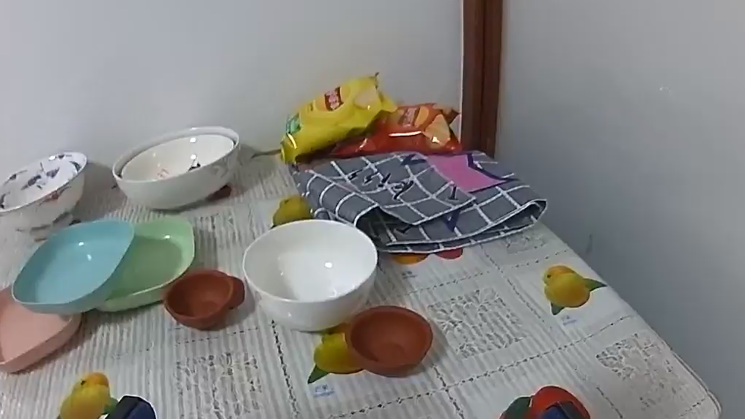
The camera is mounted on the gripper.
Operator: What does the white bowl located at (308, 272) measure across? I need it in cm. Number only.
Robot: 11.7
Operator: what depth is the white bowl located at (308, 272) at
I need it in cm. Number only.
Robot: 45.1
Operator: The brown bowl located at (389, 341) or the green plate, which one's closer?
Robot: brown bowl
